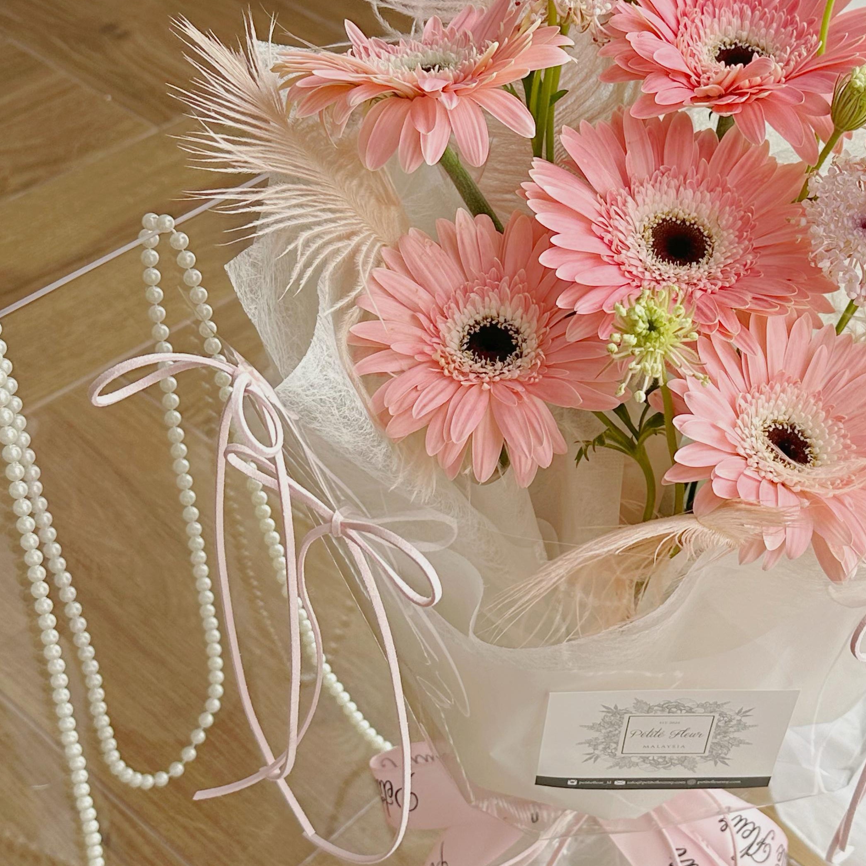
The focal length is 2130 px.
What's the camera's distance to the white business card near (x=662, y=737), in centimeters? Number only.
78.2
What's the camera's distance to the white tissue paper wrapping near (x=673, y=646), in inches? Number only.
29.3
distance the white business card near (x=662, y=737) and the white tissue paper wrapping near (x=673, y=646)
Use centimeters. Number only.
5.3
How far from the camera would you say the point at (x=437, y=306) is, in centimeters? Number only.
69.1
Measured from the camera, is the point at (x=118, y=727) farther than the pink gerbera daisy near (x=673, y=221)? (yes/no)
yes
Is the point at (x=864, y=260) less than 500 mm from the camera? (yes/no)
no
